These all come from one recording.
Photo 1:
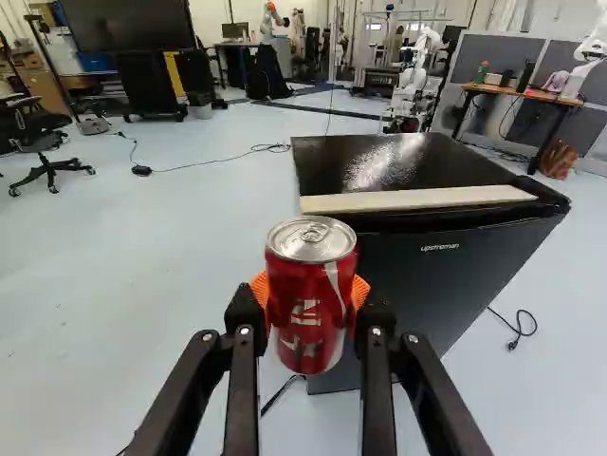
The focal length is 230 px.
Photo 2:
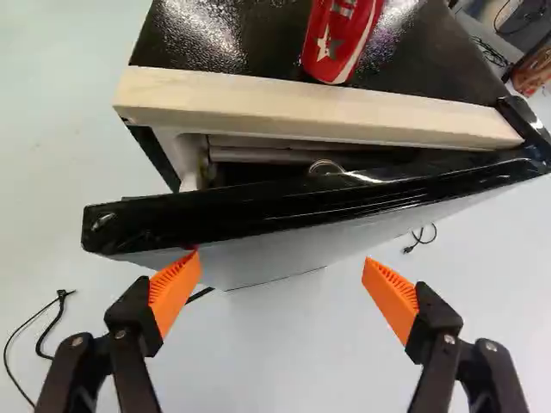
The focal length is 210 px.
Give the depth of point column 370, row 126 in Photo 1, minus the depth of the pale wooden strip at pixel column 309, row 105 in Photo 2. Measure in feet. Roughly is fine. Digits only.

11

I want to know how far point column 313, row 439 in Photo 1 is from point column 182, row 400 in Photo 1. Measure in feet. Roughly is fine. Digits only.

3

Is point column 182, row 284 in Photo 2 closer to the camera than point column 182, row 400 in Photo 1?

no

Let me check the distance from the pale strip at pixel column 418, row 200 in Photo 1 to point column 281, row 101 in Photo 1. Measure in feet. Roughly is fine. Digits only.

18

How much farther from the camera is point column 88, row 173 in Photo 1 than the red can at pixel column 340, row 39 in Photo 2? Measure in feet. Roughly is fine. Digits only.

7

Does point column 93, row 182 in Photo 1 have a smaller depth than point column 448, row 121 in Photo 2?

no

